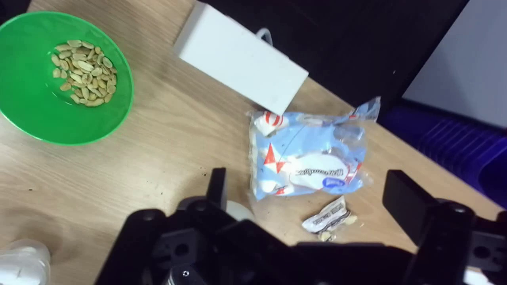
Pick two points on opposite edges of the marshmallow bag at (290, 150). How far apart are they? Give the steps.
Physical size ~ 18.2 cm
Endpoints: (250, 153), (365, 145)
Apparent size = sqrt((365 - 250)**2 + (153 - 145)**2) = 115 px
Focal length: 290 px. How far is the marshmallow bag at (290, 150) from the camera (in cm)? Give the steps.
Depth = focal length * physical size / apparent size = 290 * 18.2 / 115 = 45.9 cm
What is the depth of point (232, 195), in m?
0.53
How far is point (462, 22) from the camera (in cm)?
125.8
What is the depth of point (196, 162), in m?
0.49
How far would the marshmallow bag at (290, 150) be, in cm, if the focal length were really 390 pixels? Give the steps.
Depth = focal length * physical size / apparent size = 390 * 18.2 / 115 = 61.7 cm
